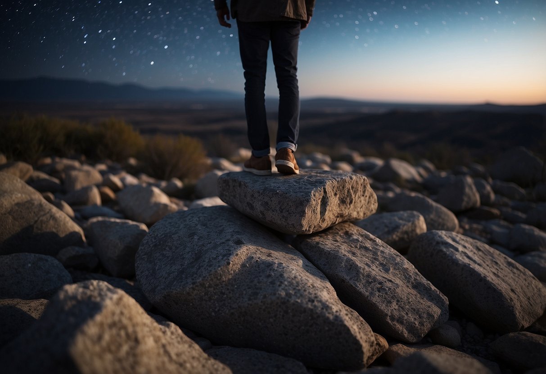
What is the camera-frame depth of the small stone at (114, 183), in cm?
462.1
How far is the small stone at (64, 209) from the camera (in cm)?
333.2
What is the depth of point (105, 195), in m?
4.250
